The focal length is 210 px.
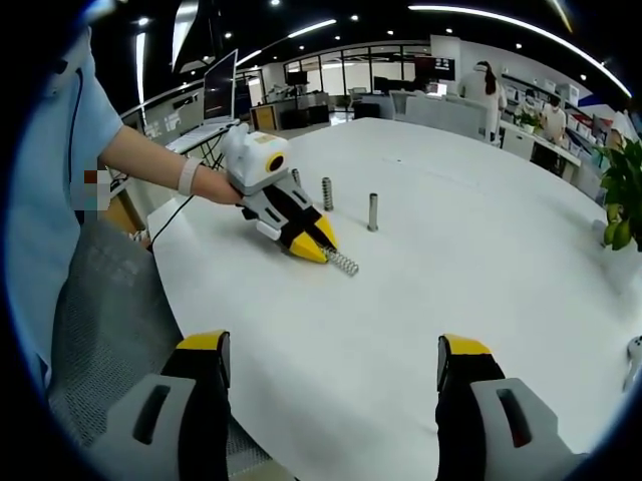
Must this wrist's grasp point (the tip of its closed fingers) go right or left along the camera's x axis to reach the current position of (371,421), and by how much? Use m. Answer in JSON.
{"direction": "right", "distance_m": 0.032}

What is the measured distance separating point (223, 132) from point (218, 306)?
1.706 feet

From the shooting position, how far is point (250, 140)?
21.5 cm

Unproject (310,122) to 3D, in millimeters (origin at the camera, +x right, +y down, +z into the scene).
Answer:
(-447, -2880, 4413)

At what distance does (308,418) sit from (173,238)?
1.352 feet

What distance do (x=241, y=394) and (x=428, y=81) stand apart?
11.938 ft

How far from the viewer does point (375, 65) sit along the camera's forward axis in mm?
4102

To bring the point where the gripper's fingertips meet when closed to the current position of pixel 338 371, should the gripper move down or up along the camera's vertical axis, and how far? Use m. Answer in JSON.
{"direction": "down", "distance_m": 0.055}

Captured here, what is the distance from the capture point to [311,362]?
7.09 inches

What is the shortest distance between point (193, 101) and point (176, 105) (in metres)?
0.509

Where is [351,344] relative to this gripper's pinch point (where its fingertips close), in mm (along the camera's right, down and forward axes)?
(18, 35, 65)

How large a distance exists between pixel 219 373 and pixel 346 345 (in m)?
0.142

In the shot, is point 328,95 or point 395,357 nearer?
point 395,357

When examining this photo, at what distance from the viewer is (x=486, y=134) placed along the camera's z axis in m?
1.109

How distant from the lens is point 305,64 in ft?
14.475

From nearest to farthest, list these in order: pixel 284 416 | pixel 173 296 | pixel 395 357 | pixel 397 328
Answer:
1. pixel 284 416
2. pixel 395 357
3. pixel 397 328
4. pixel 173 296

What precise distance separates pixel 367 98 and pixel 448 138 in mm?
4234

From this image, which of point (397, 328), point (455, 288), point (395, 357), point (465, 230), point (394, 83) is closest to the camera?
point (395, 357)

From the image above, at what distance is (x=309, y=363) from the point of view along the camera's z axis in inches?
7.06

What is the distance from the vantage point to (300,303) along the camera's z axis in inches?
9.14

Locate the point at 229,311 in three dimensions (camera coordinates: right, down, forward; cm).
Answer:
(-12.1, 8.0, 22.8)

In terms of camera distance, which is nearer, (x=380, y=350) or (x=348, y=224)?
(x=380, y=350)

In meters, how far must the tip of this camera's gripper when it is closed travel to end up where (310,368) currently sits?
0.077

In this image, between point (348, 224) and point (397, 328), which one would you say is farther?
point (348, 224)

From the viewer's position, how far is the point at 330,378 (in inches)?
6.56

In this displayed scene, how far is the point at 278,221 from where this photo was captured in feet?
0.845

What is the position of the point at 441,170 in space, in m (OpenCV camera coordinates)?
(0.287, -0.190, 0.467)
